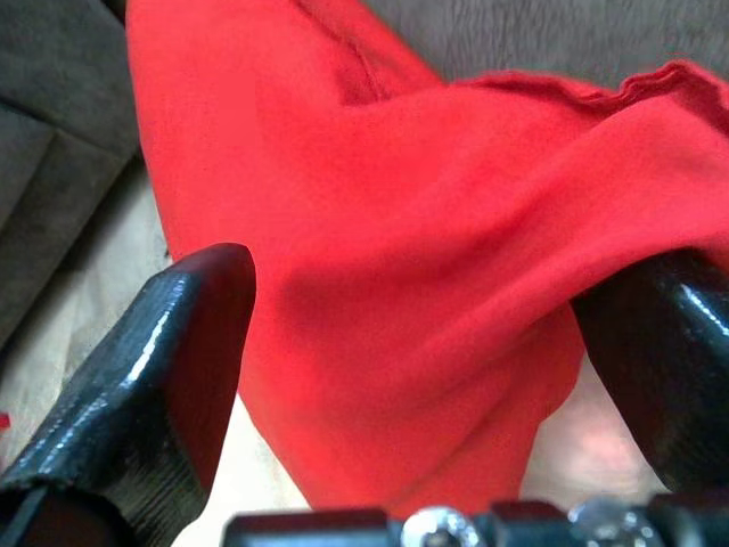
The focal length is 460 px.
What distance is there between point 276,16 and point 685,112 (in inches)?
5.09

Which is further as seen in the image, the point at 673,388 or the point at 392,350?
the point at 392,350

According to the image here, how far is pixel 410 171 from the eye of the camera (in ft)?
0.343

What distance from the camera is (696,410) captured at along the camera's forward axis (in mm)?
62

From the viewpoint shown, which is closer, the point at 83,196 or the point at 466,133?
the point at 466,133

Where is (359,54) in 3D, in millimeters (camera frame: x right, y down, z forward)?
(0, -63, 136)

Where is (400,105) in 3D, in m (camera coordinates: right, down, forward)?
(0.010, -0.039, 0.112)

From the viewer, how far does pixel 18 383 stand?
3.576ft

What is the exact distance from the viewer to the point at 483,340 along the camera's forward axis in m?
0.087

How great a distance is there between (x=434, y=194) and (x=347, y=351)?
1.67 inches

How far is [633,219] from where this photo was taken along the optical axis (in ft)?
0.239

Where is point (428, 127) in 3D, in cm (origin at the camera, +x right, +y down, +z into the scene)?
(1.6, -3.2, 10.5)

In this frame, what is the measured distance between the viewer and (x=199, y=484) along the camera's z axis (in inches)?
2.61

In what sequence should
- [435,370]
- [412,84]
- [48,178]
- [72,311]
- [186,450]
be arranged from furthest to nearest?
[72,311] > [48,178] > [412,84] > [435,370] > [186,450]

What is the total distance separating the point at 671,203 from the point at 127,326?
84 mm

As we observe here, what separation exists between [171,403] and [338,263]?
53 mm

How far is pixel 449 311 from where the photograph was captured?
0.306 feet

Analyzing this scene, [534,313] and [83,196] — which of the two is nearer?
[534,313]

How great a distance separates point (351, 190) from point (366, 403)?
5.2 cm

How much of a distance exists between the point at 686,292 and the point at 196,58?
0.575 feet

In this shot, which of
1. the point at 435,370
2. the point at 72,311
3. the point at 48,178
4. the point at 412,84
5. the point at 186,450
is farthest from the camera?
the point at 72,311

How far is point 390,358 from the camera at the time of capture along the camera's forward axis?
104 mm

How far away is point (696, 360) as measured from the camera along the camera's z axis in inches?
2.38
